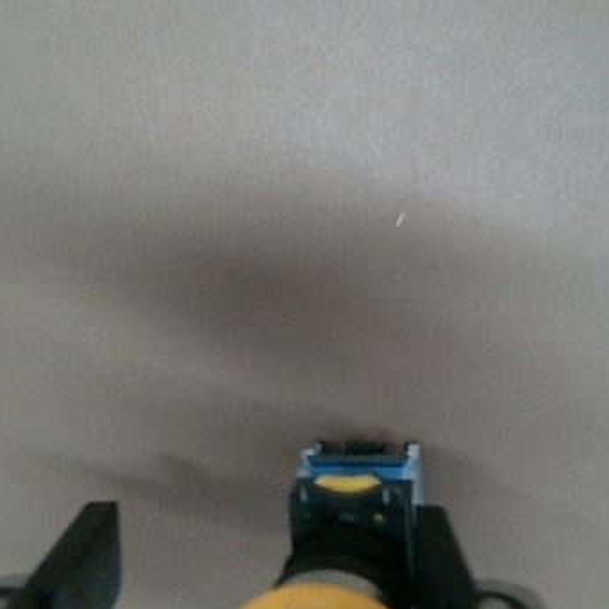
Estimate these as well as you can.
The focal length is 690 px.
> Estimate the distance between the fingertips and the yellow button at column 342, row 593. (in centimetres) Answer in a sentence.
The distance from the fingertips to the yellow button at column 342, row 593 is 3.4 cm.
